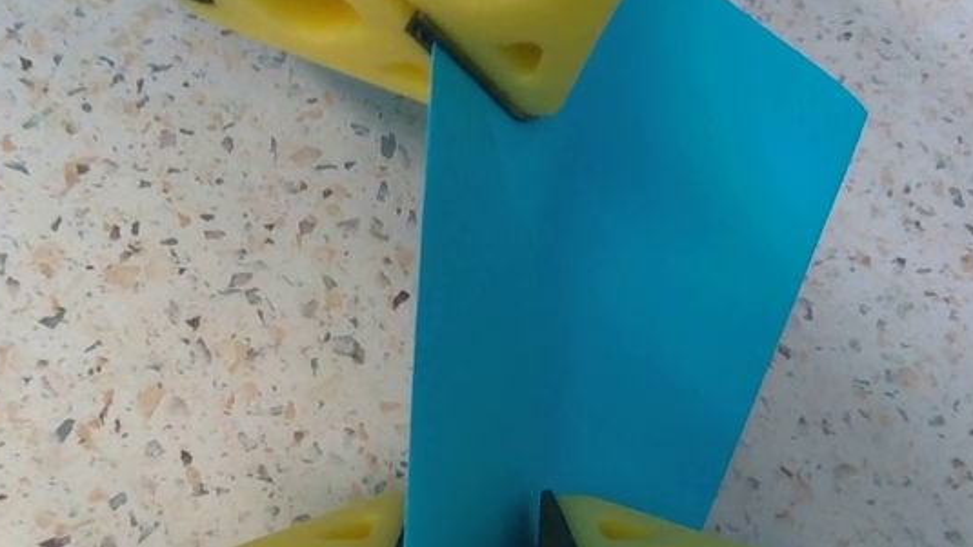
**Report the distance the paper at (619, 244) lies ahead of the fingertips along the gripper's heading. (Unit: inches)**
2

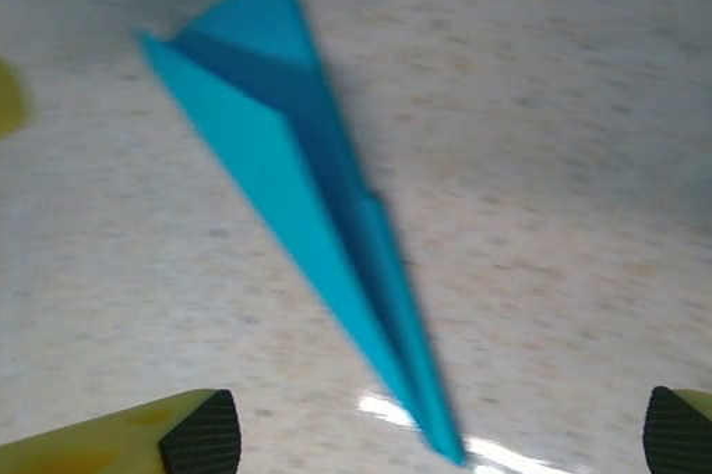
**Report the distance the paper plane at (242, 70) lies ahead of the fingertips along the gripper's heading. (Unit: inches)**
6

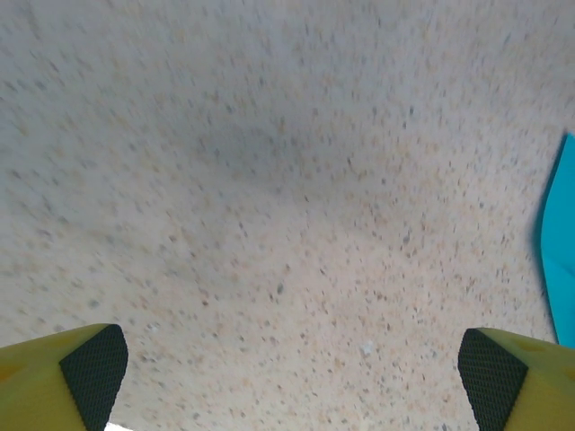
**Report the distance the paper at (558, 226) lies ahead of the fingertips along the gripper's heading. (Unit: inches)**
6

